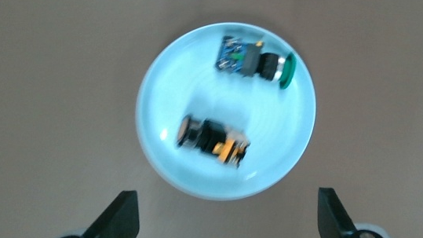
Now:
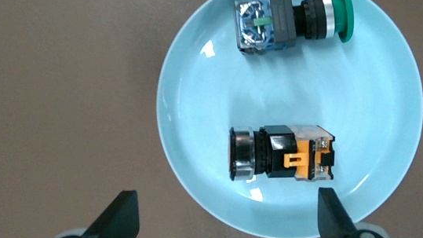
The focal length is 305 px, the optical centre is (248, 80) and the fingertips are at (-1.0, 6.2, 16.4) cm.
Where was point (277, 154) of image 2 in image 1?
[212, 143]
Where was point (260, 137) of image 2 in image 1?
[205, 128]
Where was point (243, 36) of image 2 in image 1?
[221, 61]
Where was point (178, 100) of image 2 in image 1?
[157, 80]
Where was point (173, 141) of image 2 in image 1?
[143, 107]
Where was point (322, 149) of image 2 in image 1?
[239, 148]
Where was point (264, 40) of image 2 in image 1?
[234, 69]
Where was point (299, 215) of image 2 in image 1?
[207, 181]
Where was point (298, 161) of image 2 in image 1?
[222, 150]
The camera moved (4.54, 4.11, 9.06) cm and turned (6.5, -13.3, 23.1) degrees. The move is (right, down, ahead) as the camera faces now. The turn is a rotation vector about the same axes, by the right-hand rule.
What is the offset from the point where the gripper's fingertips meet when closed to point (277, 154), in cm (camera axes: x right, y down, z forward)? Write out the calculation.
In image 1: (212, 143)
Lens distortion: small
Corrected for the turn = (212, 143) rotated by (-6.5, 13.3, -23.1) degrees = (317, 175)
Disparity in x = 317 - 277 = 40 px
Pixels from centre = 317 - 248 = 69 px
Depth = (focal length × move right - pixels from centre × move ahead) / disparity = (305 × 4.54 - 69 × 9.06) / 40 = (1384.7 - 625.14) / 40 = 759.56 / 40 = 19.0 cm
Right of the camera = (x - centre x) × depth / focal length = (277 - 248) × 19.0 / 305 = 1.8 cm
Down from the camera = (y - centre y) × depth / focal length = (154 - 80) × 19.0 / 305 = 4.6 cm
From the fingertips = (right, down, depth) - fingertips = (1.8, 4.6, 19.0) - (-1.0, 6.2, 16.4) = (2.8, -1.6, 2.6) cm
Is that point where the fingertips would close? no
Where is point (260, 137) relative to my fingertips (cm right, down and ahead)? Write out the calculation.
In image 1: (205, 128)
Lens distortion: small
Corrected for the turn = (205, 128) rotated by (-6.5, 13.3, -23.1) degrees = (304, 163)
Disparity in x = 304 - 260 = 44 px
Pixels from centre = 304 - 248 = 56 px
Depth = (focal length × move right - pixels from centre × move ahead) / disparity = (305 × 4.54 - 56 × 9.06) / 44 = (1384.7 - 507.36) / 44 = 877.34 / 44 = 19.9 cm
Right of the camera = (x - centre x) × depth / focal length = (260 - 248) × 19.9 / 305 = 0.8 cm
Down from the camera = (y - centre y) × depth / focal length = (137 - 80) × 19.9 / 305 = 3.7 cm
From the fingertips = (right, down, depth) - fingertips = (0.8, 3.7, 19.9) - (-1.0, 6.2, 16.4) = (1.8, -2.5, 3.5) cm
Is that point where the fingertips would close? no
